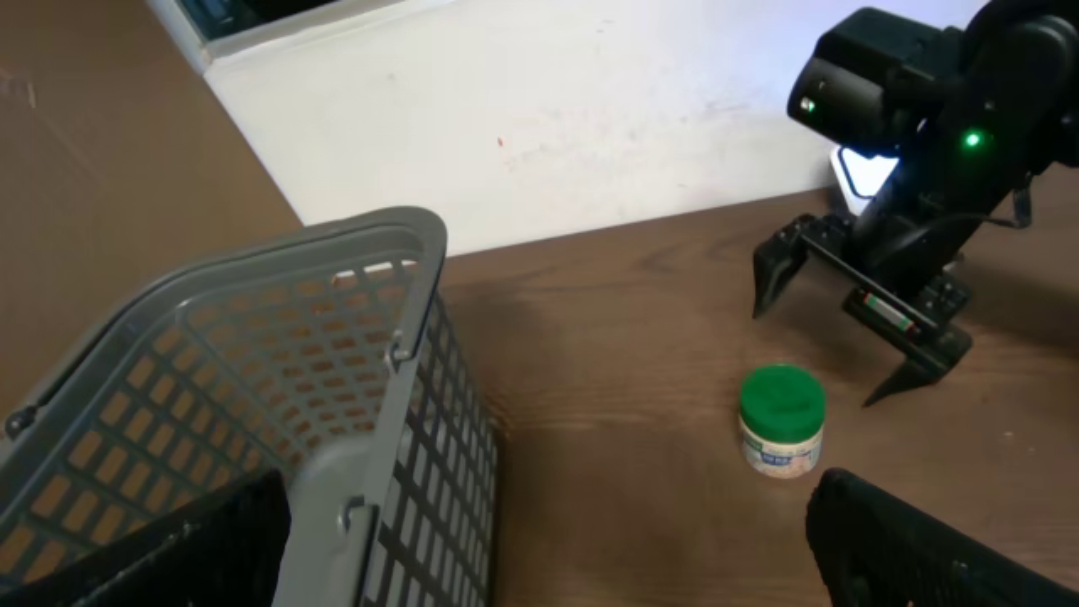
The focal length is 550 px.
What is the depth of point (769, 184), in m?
0.755
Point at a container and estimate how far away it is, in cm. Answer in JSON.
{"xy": [781, 413], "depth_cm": 43.5}
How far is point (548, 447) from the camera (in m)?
0.567
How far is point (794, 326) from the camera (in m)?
0.594
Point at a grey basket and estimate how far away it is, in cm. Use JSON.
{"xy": [275, 361], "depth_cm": 52.7}
